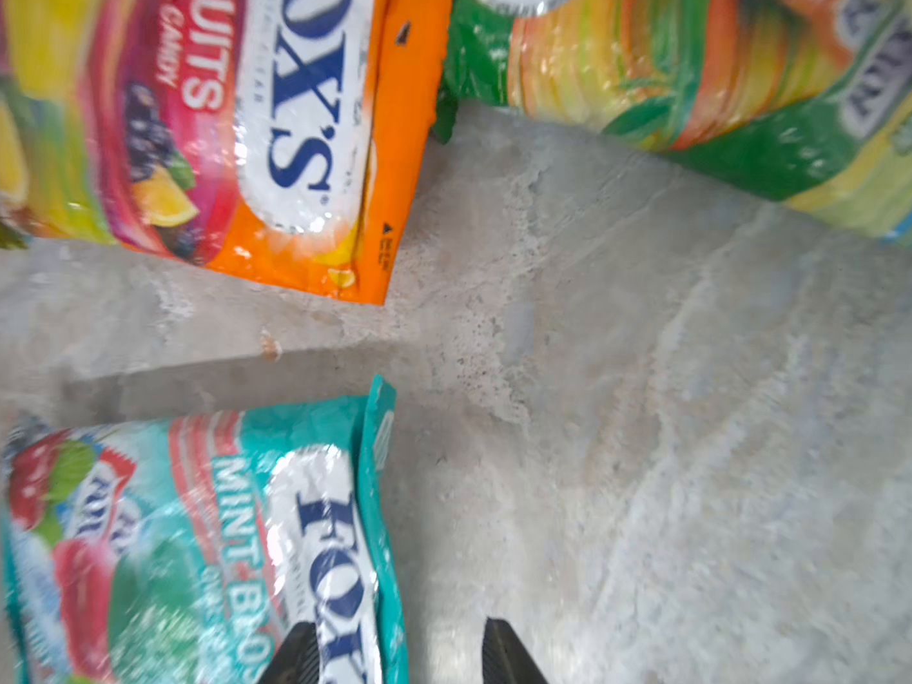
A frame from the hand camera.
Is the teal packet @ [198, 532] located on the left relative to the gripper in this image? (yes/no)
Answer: yes
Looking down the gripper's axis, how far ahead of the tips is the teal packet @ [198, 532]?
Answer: 40 mm
